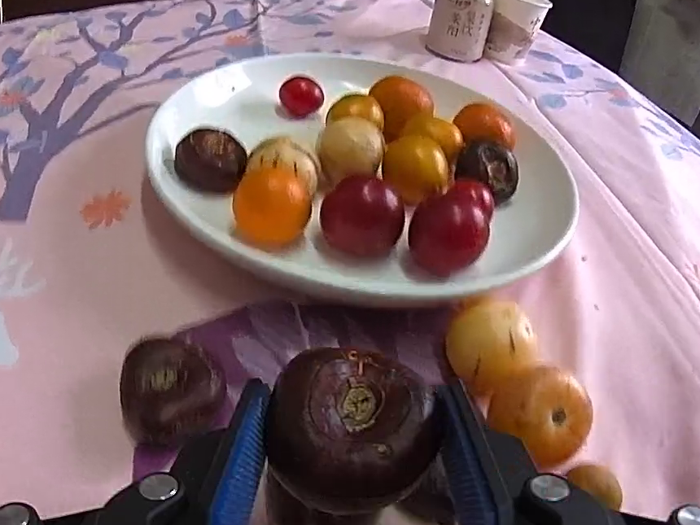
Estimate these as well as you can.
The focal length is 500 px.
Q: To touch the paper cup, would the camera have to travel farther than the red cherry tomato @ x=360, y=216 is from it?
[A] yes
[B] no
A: [A]
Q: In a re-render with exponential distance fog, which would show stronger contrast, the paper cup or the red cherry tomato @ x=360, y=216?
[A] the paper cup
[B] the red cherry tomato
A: [B]
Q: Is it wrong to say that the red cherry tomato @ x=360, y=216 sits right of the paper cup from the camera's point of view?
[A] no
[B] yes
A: [B]
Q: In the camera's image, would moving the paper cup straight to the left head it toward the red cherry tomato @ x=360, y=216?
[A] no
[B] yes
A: [B]
